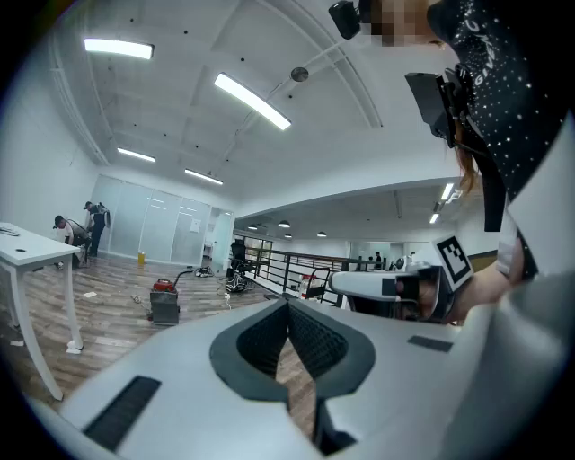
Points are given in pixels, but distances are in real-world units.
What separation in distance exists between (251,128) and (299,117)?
1.273 meters

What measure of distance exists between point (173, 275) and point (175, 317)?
97.61 inches

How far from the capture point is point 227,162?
4.305 metres

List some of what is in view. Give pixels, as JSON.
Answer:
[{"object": "small vacuum cleaner", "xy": [163, 302]}]

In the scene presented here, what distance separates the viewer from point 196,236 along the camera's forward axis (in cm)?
462.8

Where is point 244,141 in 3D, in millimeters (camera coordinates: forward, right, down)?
(3393, -1217, -2583)

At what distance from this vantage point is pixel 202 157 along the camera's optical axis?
12.678ft

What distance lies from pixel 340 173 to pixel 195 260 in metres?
5.488

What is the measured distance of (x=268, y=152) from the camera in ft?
12.420

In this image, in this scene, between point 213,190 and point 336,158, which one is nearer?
point 336,158

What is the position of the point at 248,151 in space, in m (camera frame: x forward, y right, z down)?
(3.785, -1.207, -2.489)

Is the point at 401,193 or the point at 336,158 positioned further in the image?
the point at 401,193

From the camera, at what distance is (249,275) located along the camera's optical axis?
14.451ft

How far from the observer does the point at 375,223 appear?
18.644 ft

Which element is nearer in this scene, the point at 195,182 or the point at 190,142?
the point at 190,142

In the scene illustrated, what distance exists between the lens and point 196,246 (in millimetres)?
4616

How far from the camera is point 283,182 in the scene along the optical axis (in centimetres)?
374.9

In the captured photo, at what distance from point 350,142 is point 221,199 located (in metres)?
5.089
